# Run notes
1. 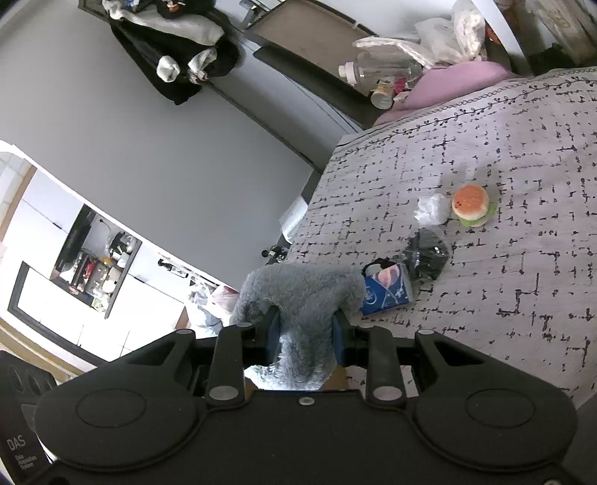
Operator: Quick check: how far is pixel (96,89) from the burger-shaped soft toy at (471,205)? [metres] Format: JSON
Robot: {"value_m": 1.65}
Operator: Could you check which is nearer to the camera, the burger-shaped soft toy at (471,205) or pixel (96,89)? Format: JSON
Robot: {"value": "burger-shaped soft toy at (471,205)"}
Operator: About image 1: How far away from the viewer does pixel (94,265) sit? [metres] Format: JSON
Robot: {"value_m": 2.23}
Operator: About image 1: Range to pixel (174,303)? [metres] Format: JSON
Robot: {"value_m": 2.41}
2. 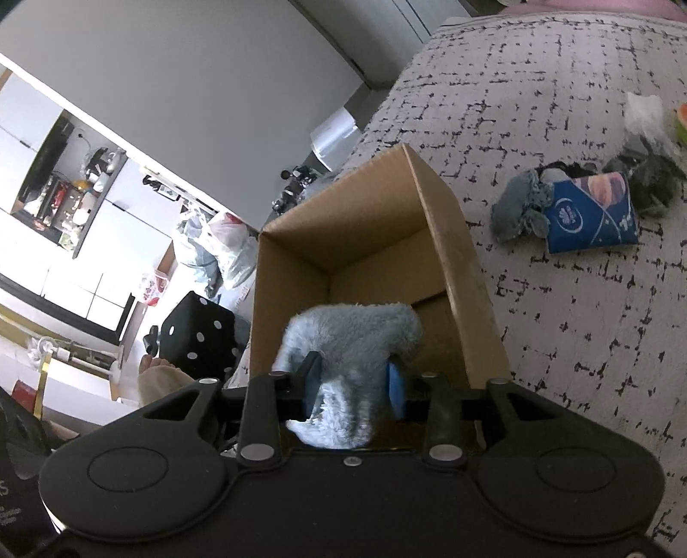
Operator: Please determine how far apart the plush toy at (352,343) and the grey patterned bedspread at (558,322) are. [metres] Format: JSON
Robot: {"value_m": 0.15}
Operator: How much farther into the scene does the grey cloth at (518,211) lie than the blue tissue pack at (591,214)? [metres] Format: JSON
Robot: {"value_m": 0.05}
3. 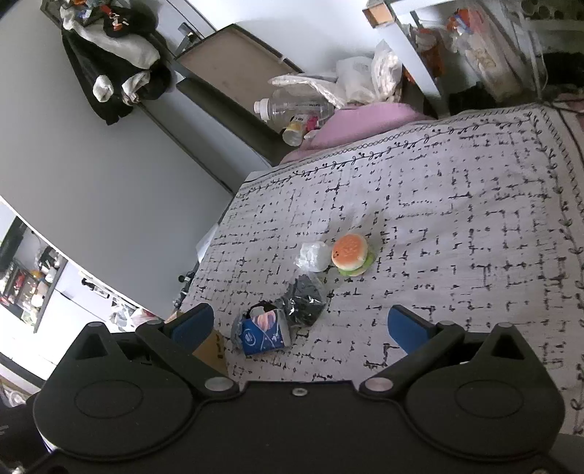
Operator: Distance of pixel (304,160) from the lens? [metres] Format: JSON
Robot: {"value_m": 0.58}
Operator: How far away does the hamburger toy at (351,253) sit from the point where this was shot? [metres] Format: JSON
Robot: {"value_m": 0.33}
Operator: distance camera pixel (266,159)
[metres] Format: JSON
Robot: {"value_m": 0.76}
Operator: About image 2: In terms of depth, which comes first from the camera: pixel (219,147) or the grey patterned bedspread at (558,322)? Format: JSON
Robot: {"value": "grey patterned bedspread at (558,322)"}
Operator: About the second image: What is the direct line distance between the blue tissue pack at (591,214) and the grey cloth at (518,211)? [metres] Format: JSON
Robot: {"value_m": 0.06}
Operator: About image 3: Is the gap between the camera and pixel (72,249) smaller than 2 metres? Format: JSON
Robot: {"value": true}
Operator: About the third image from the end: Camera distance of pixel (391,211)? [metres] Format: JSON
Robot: {"value_m": 0.44}
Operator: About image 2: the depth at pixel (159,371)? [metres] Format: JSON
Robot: {"value_m": 0.39}
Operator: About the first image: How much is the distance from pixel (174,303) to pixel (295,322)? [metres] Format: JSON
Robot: {"value_m": 2.64}
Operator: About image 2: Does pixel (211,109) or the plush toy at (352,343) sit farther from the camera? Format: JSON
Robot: {"value": "pixel (211,109)"}
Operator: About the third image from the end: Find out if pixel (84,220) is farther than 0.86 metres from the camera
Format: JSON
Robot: {"value": true}
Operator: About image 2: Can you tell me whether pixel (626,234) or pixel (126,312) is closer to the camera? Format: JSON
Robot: {"value": "pixel (626,234)"}
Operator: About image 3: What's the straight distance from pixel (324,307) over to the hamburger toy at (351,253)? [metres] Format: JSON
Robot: {"value_m": 0.08}
